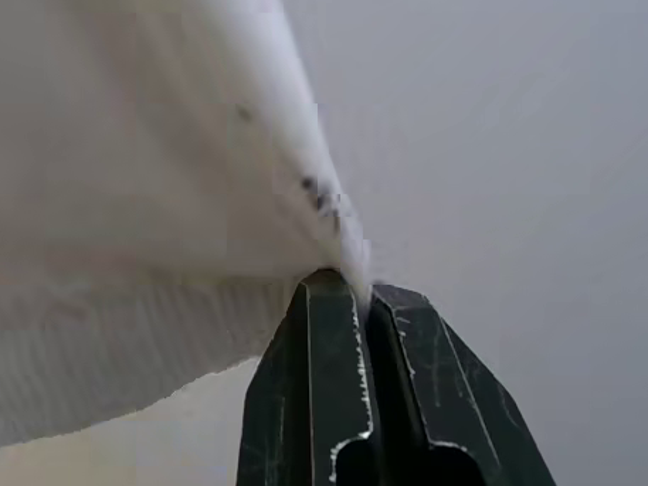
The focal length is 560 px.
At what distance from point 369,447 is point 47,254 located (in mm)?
76

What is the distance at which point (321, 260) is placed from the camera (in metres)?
0.082

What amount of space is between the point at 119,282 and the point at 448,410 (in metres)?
0.071

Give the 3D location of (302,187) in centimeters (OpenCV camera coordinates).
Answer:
(-0.3, -0.8, 7.9)

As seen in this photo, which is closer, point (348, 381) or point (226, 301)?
point (348, 381)

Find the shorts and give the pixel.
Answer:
[78,135]

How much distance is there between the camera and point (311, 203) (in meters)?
0.079

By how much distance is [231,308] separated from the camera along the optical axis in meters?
0.106

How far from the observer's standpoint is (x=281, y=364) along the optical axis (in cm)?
6.9

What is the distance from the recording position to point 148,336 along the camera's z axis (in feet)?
0.360

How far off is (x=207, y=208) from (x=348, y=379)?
0.141ft

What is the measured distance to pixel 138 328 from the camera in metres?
0.110

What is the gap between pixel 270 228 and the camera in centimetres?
8.9

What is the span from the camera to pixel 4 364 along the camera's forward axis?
110mm

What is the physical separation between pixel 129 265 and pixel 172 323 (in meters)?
0.014

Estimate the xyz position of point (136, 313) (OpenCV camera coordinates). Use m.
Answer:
(-0.037, 0.014, 0.109)

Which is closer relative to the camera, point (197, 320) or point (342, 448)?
point (342, 448)
